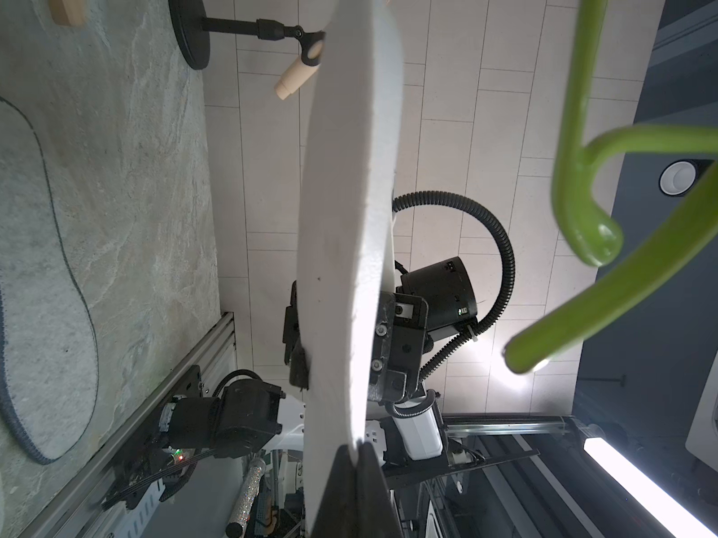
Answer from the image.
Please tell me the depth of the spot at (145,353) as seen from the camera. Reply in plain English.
The z-distance from the camera to the spot at (145,353) is 0.361 m.
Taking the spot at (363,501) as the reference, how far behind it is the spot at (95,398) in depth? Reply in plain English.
Taking the spot at (363,501) as the reference, the spot at (95,398) is farther away by 0.211 m.
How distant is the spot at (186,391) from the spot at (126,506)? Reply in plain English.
A string stretched from the spot at (126,506) to the spot at (186,391) would measure 0.148 m.
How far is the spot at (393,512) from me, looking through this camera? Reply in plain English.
The range from the camera to the spot at (393,512) is 0.064 m.
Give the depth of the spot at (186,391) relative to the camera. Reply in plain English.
Along the camera's viewing axis, the spot at (186,391) is 0.444 m out.
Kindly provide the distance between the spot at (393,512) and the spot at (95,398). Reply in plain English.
Measured point to point, the spot at (393,512) and the spot at (95,398) are 0.340 m apart.
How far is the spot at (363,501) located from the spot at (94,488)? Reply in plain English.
The vector from the spot at (363,501) to the spot at (94,488) has a length of 0.358 m.
